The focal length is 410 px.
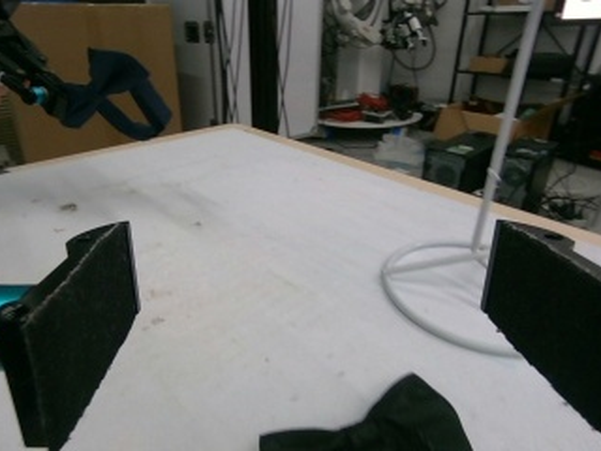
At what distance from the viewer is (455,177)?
5.297 feet

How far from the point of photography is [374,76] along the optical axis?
3194mm

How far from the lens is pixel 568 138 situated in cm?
256.4

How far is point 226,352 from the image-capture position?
25.1 cm

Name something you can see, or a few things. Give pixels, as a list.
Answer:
- black bow tie (385, 418)

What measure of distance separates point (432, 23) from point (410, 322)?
3.357 m

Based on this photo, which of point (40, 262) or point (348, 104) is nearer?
point (40, 262)

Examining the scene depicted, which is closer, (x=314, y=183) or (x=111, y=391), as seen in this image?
(x=111, y=391)

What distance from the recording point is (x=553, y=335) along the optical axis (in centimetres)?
8.2

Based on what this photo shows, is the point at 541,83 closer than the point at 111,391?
No

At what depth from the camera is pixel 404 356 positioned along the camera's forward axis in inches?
10.02

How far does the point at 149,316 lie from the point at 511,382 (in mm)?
229

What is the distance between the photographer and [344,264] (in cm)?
34.6

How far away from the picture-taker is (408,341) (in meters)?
0.267

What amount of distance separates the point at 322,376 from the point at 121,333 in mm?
171

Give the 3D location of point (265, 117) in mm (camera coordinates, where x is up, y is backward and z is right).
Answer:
(420, -1581, -138)

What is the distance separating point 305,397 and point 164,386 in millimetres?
80

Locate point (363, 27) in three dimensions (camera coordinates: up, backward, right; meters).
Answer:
(1.336, -2.782, 0.418)
